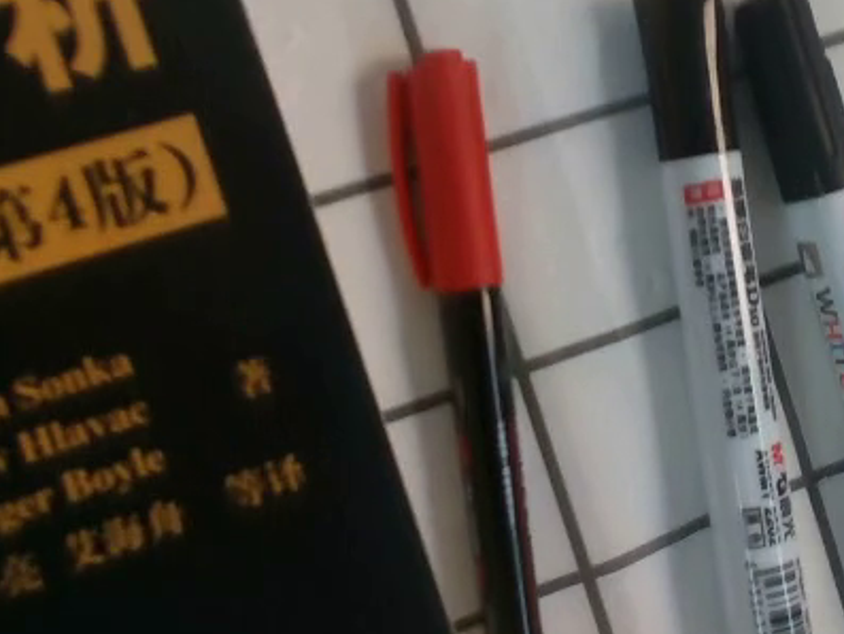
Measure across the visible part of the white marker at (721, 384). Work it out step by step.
Actual size ≈ 1.5 cm
Endpoints: (691, 389), (771, 377)
Size in the image = √((771 - 691)² + (389 - 377)²) = 81 px
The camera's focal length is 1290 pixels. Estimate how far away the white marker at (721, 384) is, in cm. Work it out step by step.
Depth = focal length · actual size / size in the image = 1290 · 1.5 / 81 = 23.9 cm
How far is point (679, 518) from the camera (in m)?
0.248
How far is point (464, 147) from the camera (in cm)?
22.1
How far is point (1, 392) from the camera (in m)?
0.181
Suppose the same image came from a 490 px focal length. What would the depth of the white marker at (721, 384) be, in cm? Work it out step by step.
Depth = focal length · actual size / size in the image = 490 · 1.5 / 81 = 9.1 cm
